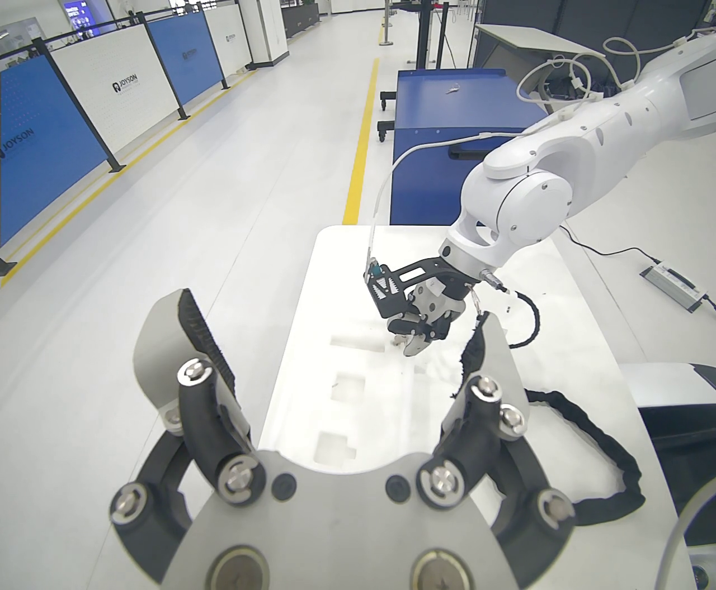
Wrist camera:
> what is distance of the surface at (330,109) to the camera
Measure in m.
around 3.07m
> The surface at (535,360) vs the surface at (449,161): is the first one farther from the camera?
nope
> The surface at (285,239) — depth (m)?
around 1.69m
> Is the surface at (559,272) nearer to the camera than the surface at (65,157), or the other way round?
the surface at (559,272)
